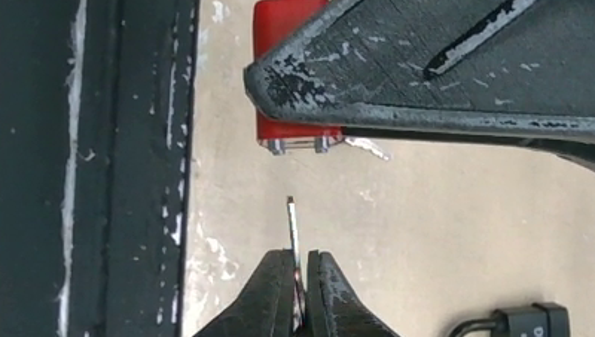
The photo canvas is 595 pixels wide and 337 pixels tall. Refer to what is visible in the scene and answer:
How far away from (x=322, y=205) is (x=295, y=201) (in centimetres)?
1.8

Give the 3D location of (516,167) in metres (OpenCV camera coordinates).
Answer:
(0.155, -0.001, 0.453)

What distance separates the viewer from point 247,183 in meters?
0.39

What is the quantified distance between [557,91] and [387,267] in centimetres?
30.7

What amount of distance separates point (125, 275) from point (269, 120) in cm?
25.5

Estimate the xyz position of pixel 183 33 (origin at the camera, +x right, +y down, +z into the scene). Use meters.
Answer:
(-0.065, -0.078, 0.370)

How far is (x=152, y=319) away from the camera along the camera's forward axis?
372mm

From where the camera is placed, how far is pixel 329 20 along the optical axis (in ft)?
0.43

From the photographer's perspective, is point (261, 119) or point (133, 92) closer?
point (261, 119)

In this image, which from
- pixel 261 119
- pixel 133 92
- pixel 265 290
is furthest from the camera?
pixel 133 92

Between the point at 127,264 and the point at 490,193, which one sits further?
the point at 490,193

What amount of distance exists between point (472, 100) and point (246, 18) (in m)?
0.28

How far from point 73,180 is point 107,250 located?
0.141ft

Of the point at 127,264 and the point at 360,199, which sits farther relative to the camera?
the point at 360,199

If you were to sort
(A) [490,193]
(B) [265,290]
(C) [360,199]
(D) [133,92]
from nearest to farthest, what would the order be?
(B) [265,290] → (D) [133,92] → (C) [360,199] → (A) [490,193]

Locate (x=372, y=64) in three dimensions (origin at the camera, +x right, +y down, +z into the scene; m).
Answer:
(0.015, -0.021, 0.130)

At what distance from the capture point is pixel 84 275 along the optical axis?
0.36m

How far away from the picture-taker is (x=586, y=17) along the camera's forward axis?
12.6 cm

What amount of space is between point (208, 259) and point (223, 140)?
2.79 inches

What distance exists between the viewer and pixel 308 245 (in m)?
0.41

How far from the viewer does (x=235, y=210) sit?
388 millimetres

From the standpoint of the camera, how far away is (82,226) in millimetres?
355

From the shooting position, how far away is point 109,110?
35.7 centimetres
